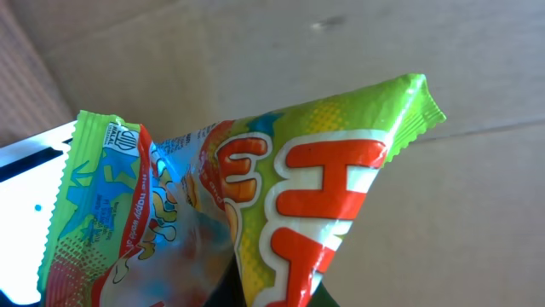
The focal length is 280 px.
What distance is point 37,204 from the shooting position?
13.5cm

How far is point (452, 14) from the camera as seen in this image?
16.8cm

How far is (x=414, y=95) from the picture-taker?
69 millimetres

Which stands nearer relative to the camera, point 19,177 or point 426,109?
point 426,109

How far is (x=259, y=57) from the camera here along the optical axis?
0.660ft

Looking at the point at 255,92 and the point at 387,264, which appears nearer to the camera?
the point at 255,92

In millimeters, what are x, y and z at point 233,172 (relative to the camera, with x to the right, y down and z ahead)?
(-10, 6, 76)

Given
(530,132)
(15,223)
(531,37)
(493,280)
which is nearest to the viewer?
(15,223)

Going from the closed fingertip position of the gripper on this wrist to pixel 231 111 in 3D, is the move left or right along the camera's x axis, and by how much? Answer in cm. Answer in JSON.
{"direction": "left", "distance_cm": 3.1}

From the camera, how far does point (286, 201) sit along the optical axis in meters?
0.066

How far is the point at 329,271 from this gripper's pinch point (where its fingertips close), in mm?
206

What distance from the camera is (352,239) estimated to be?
0.252 meters

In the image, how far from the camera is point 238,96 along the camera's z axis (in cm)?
21.6

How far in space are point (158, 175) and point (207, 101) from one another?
115 mm

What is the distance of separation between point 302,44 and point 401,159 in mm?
114

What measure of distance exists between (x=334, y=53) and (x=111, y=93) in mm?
188

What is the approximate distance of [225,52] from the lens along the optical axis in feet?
0.670

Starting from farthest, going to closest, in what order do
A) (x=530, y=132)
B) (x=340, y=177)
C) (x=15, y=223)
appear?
(x=530, y=132) → (x=15, y=223) → (x=340, y=177)

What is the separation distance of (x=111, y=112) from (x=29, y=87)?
0.057 m

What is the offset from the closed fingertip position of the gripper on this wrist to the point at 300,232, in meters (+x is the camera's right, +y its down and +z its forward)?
(0.007, -0.017, -0.032)

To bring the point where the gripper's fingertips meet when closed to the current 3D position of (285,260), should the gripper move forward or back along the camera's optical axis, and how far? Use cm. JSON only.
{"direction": "back", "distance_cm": 3.2}

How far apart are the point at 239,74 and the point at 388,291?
247 millimetres

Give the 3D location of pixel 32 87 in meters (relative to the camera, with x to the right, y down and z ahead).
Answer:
(-0.186, -0.051, 0.214)

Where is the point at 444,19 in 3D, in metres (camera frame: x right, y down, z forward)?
(0.109, -0.083, 0.170)

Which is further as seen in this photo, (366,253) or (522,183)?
(366,253)

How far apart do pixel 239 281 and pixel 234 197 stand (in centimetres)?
2.0

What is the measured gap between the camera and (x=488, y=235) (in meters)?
0.225
